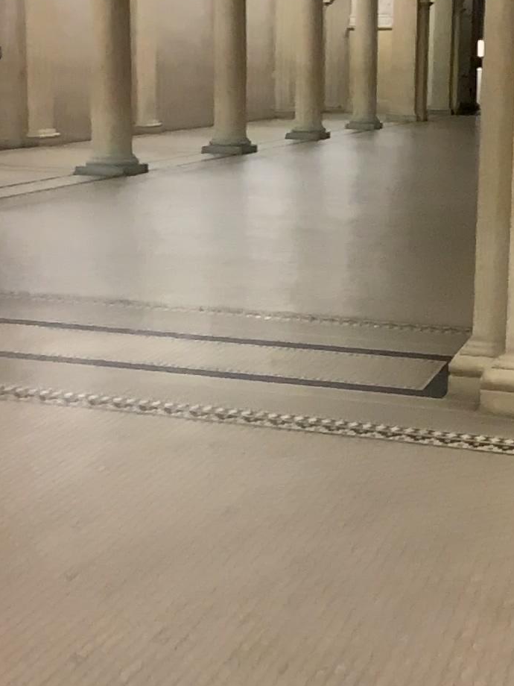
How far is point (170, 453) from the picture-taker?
15.6 feet

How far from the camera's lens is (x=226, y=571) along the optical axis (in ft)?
12.1

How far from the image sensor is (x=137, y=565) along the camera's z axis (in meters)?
3.73

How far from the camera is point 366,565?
12.2 feet

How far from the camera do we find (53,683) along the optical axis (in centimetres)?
307

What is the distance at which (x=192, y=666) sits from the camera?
314cm

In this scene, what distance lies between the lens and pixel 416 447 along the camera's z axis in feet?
15.8
